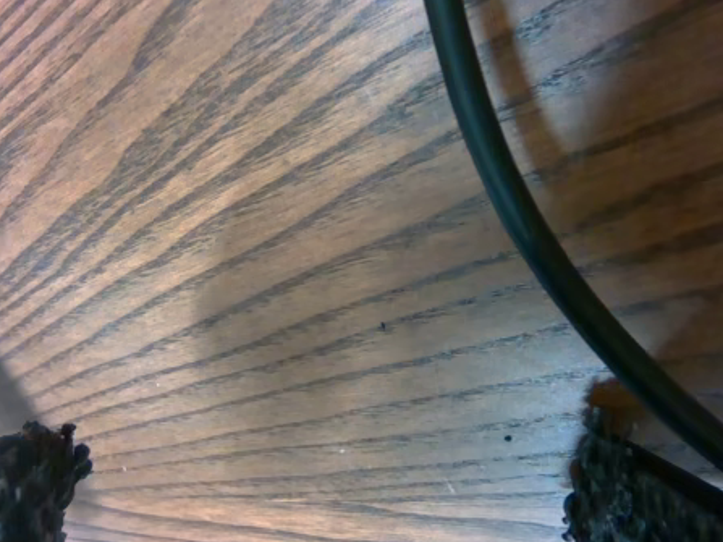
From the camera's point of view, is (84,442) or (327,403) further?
(84,442)

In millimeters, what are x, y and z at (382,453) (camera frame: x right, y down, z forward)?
(5, 43, 123)

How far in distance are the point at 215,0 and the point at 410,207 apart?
0.051m

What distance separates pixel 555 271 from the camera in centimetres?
7.7

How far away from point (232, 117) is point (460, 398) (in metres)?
0.073

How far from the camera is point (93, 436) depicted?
17.4 centimetres

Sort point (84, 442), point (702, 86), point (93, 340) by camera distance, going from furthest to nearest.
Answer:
point (84, 442)
point (93, 340)
point (702, 86)

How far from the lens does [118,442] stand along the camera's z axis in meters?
0.168

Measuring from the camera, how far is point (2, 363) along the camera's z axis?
17.8cm

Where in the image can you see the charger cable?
[529, 249]

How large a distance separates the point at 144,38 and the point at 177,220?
0.039 metres

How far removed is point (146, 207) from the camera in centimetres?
12.0

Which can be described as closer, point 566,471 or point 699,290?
point 699,290

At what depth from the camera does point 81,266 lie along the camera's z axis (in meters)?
0.139

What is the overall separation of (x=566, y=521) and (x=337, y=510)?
2.30 inches

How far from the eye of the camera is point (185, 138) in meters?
0.108

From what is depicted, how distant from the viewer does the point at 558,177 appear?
83 millimetres

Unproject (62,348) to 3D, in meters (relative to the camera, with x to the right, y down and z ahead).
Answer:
(-0.094, 0.024, 0.159)
